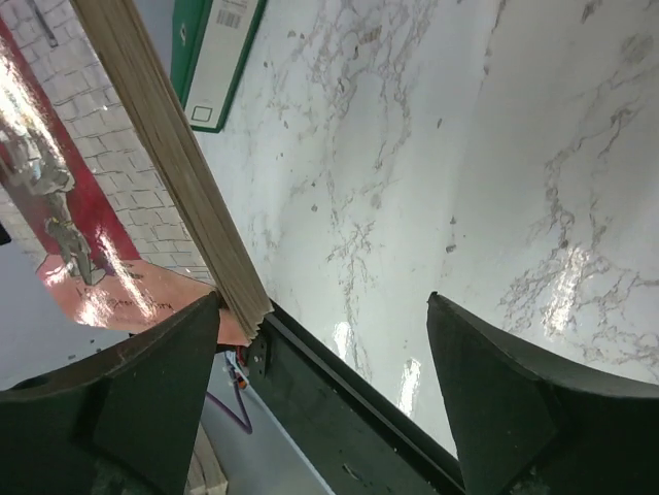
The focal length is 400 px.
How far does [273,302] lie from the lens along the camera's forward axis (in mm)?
521

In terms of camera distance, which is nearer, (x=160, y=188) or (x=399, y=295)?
(x=160, y=188)

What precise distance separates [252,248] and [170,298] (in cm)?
38.7

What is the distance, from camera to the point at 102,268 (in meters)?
0.173

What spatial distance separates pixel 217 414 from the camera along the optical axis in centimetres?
73.6

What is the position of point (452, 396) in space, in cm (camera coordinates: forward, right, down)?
(12.1, 3.8, 4.5)

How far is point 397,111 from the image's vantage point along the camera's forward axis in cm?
31.2

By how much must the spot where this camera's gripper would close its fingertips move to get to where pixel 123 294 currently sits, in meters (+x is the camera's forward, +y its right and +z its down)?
(0.027, -0.088, -0.001)

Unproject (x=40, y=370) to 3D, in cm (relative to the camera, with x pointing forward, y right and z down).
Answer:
(73.6, -53.0, 22.6)

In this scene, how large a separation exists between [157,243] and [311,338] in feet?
1.061

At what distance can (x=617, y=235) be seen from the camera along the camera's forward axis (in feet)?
0.665

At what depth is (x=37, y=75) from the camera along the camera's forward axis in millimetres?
134

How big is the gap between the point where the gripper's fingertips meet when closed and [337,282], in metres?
0.251

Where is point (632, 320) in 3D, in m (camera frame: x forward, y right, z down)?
(0.201, 0.154, 0.036)

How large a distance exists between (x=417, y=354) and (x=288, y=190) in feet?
0.762

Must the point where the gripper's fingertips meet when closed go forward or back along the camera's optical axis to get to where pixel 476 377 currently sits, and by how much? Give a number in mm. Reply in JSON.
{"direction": "back", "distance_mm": 48}

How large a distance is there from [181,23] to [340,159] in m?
0.294

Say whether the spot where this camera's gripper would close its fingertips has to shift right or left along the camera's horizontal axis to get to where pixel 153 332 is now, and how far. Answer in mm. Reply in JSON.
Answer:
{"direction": "left", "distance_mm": 45}

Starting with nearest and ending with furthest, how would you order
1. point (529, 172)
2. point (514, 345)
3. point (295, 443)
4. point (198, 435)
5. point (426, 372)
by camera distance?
point (514, 345) → point (529, 172) → point (426, 372) → point (295, 443) → point (198, 435)

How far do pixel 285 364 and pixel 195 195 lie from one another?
1.282 feet

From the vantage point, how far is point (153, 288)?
0.165m

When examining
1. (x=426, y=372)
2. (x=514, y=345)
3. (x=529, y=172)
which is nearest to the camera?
(x=514, y=345)

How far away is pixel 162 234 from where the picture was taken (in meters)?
0.148

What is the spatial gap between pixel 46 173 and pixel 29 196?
22 mm

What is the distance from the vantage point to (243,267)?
16.0 cm

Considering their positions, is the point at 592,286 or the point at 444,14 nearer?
the point at 592,286

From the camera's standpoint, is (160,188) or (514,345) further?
(160,188)
